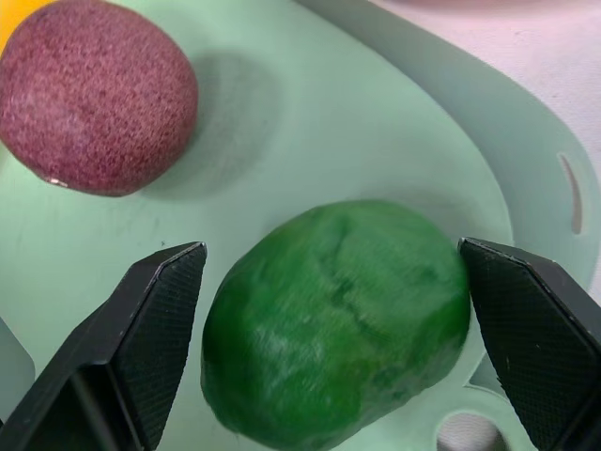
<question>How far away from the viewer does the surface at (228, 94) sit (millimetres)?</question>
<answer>From the look of it, the surface at (228, 94) is 157 mm from the camera.</answer>
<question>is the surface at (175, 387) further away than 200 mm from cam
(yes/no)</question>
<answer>no</answer>
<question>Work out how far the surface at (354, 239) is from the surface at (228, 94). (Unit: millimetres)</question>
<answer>distance from the surface at (354, 239) to the surface at (228, 94) is roughly 105 mm</answer>
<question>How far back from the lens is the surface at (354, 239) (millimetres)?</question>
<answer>The surface at (354, 239) lies at roughly 79 mm from the camera.</answer>
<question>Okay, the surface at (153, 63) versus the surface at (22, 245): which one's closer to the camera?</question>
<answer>Of the two, the surface at (153, 63) and the surface at (22, 245), the one nearest the camera is the surface at (153, 63).</answer>
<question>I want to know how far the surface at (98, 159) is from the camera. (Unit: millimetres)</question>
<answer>Measured from the camera, the surface at (98, 159) is 114 mm away.</answer>
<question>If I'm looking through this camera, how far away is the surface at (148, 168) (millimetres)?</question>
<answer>The distance between the lens and the surface at (148, 168) is 123 mm.</answer>
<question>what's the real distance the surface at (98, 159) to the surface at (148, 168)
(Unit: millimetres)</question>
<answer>Straight-line distance, the surface at (98, 159) to the surface at (148, 168): 15 mm.</answer>
